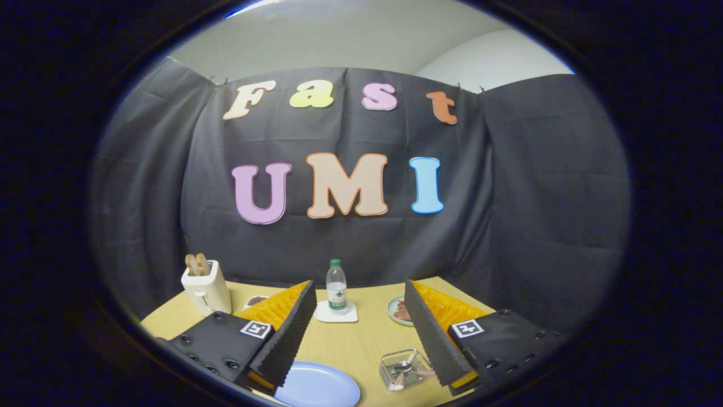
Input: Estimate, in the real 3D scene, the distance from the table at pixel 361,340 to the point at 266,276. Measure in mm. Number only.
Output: 555
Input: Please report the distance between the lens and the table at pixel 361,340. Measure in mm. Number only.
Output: 391
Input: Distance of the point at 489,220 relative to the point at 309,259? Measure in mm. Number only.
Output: 961
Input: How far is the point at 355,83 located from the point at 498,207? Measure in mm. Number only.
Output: 1116
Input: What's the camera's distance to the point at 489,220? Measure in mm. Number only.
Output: 870
